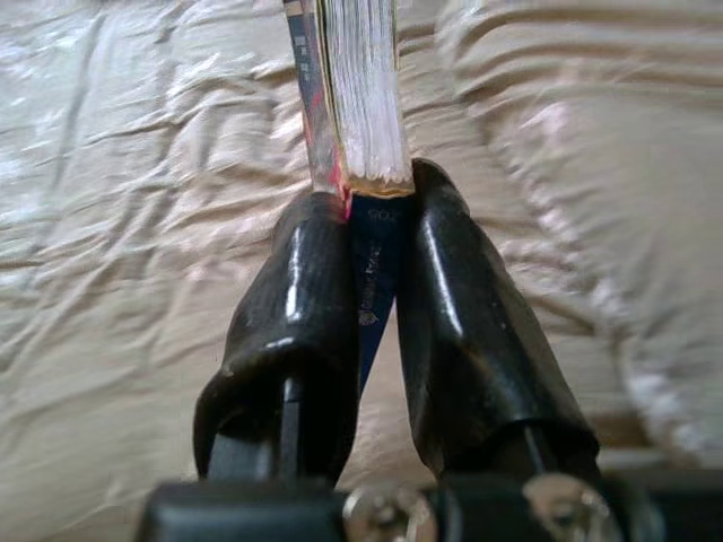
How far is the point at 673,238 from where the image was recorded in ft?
1.03

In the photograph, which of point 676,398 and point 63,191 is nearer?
point 676,398

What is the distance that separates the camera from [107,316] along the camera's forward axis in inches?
17.99

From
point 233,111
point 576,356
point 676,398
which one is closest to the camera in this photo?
point 676,398

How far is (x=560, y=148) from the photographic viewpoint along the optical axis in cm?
40.1

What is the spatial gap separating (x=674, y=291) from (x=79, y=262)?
1.848 ft

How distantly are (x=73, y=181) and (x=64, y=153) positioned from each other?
70 millimetres

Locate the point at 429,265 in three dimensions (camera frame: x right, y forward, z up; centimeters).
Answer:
(1.1, 6.8, 0.0)

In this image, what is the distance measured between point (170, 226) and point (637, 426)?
496 mm

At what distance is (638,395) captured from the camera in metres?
0.33

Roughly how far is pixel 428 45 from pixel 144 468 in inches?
25.05

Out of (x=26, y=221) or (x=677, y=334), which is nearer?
(x=677, y=334)

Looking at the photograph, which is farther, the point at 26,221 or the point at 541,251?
the point at 26,221

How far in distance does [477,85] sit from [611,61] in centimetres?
13.8

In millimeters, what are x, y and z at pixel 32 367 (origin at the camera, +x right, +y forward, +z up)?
(-311, 430, -96)

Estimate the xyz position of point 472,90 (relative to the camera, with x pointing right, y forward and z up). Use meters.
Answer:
(0.134, 0.527, 0.206)

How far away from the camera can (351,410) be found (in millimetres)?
75

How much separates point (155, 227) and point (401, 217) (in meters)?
0.51

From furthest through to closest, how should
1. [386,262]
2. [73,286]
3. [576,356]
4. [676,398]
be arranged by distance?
[73,286] > [576,356] > [676,398] > [386,262]

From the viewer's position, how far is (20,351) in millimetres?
443

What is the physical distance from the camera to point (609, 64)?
0.42 m

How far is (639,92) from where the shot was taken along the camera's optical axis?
15.37 inches

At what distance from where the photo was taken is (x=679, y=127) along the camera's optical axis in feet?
1.18
